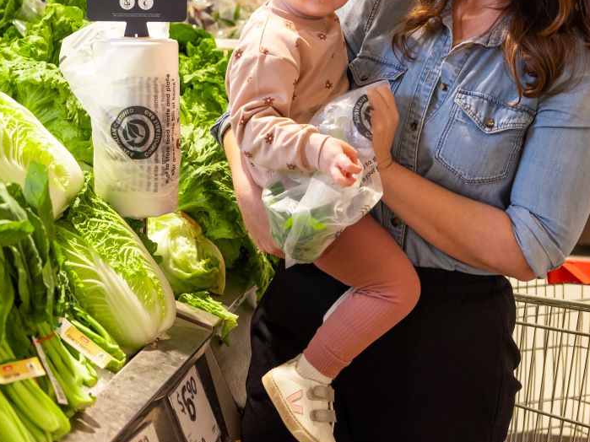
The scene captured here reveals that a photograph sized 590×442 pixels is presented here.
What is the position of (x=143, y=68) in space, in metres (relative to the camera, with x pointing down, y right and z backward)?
(-0.26, -0.26, -1.89)

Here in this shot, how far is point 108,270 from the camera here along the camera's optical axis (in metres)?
1.83

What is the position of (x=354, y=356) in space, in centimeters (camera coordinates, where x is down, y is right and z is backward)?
(22, 9, -184)

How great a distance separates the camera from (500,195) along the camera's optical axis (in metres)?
1.84

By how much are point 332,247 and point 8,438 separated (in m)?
0.69

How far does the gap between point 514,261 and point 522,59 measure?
31 cm

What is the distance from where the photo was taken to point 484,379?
188 centimetres

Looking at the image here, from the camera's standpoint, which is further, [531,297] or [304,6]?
[531,297]

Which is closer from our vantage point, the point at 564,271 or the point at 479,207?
the point at 479,207

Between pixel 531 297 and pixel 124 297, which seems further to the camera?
pixel 531 297

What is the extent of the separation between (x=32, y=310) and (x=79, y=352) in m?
0.22

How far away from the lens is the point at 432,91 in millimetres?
1857

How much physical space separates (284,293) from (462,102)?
0.46 m

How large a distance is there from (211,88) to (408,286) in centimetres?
96

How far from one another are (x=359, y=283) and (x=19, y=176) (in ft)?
1.97

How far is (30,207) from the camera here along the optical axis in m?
1.45

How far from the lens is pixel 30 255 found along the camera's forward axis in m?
1.41

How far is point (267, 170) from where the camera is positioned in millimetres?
1831

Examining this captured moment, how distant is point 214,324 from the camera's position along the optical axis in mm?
2030

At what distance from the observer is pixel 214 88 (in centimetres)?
258

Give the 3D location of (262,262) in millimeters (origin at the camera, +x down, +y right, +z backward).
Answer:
(91, -71, -2448)
